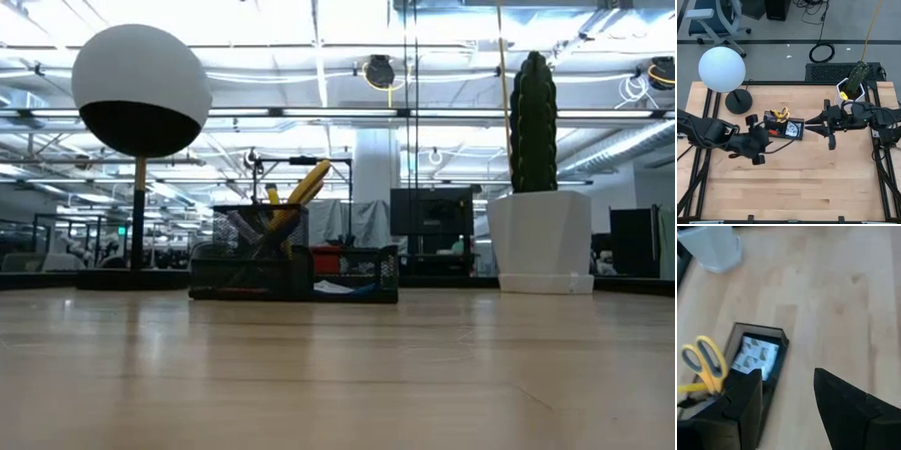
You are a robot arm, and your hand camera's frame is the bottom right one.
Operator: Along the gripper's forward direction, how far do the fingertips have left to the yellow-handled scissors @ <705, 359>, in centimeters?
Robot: 16.9 centimetres
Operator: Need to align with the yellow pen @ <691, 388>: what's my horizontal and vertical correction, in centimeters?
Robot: 12.7 centimetres left, 11.9 centimetres down
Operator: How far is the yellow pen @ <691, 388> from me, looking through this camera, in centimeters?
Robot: 30.6 centimetres
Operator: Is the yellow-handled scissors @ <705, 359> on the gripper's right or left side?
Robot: Left
